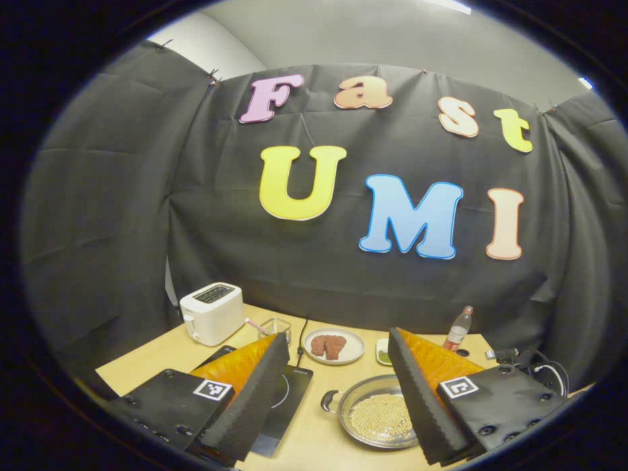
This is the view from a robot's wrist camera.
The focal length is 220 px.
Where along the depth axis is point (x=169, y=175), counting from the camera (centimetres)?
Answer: 85.0 cm
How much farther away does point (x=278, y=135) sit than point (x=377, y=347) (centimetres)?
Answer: 15.3 cm
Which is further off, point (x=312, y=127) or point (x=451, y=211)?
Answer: Point (x=312, y=127)
